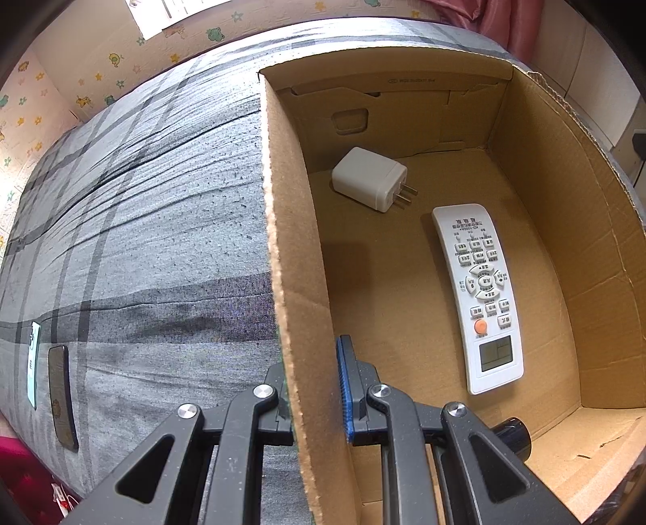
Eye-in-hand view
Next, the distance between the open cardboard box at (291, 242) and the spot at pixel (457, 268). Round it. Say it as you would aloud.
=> twelve centimetres
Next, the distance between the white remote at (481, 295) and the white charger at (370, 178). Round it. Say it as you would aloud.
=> twelve centimetres
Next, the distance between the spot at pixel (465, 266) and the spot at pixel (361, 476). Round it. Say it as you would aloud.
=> sixteen centimetres
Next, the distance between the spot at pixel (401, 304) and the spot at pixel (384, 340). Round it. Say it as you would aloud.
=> three centimetres
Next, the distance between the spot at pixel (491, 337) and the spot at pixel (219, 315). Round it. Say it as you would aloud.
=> twenty centimetres
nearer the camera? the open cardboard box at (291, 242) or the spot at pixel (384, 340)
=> the open cardboard box at (291, 242)
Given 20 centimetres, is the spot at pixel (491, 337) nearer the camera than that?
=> yes
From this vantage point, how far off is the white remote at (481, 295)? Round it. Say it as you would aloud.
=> fourteen centimetres
